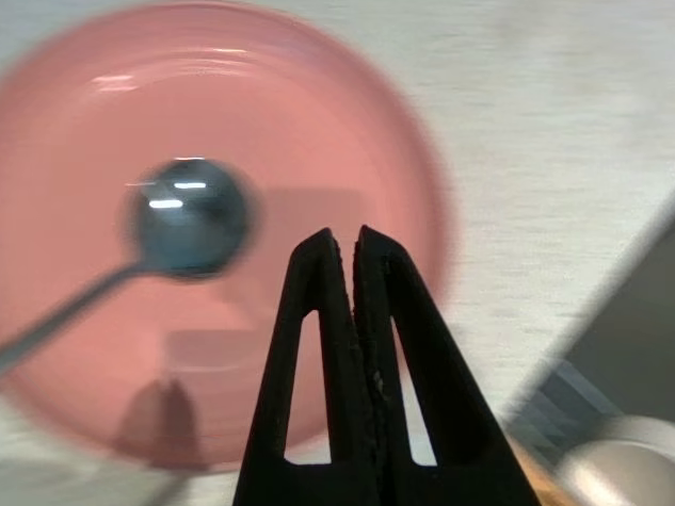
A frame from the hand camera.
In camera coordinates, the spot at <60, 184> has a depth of 10.9 in.
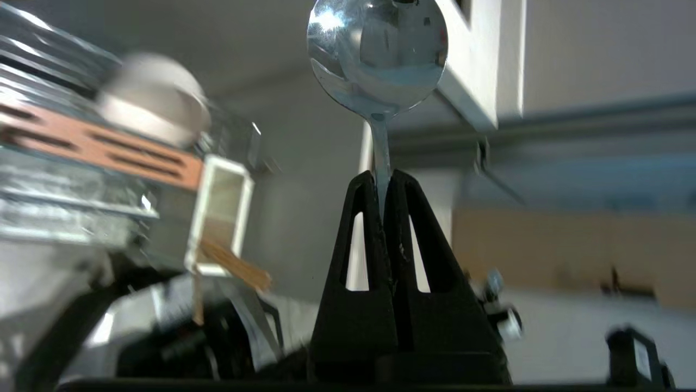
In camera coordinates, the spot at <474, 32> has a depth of 22.7 in.
